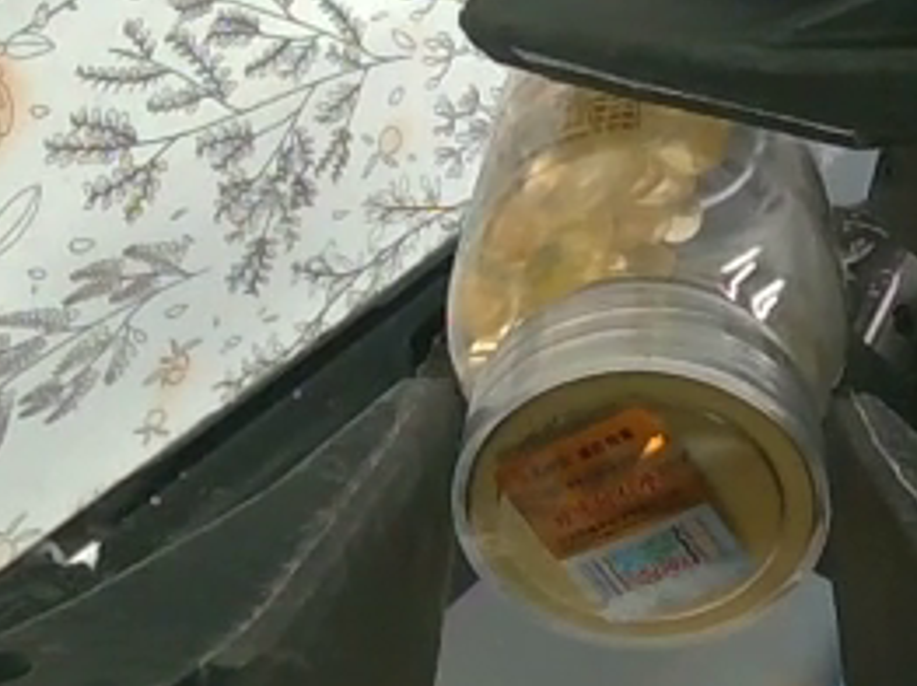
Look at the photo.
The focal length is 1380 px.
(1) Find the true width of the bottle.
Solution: 4.5 centimetres
